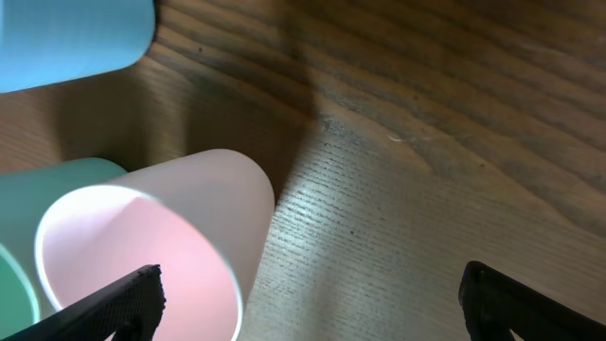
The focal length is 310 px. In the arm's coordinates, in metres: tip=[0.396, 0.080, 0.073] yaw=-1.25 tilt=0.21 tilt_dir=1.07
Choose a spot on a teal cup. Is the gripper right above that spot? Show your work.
Teal cup: pixel (32, 188)
Spot straight below the gripper: (325, 187)
Gap right in the picture ~ -0.125 m
Gap up in the picture ~ 0.012 m
Picture right, in the arm's axes = (cos(yaw), sin(yaw)) = (cos(-1.25), sin(-1.25)) = (0.315, -0.949)
Picture up, in the arm's axes = (-sin(yaw), cos(yaw)) = (0.949, 0.315)
Move = gap right * picture right + gap up * picture up = -0.125 * (0.315, -0.949) + 0.012 * (0.949, 0.315) = (-0.028, 0.122) m
Target = tip + move = (0.396, 0.080) + (-0.028, 0.122) = (0.368, 0.202) m
Length of the move = sqrt((-0.028)**2 + 0.122**2) = 0.125 m
Lined up (within 0.02 m)? 0.125 >= 0.02, so no
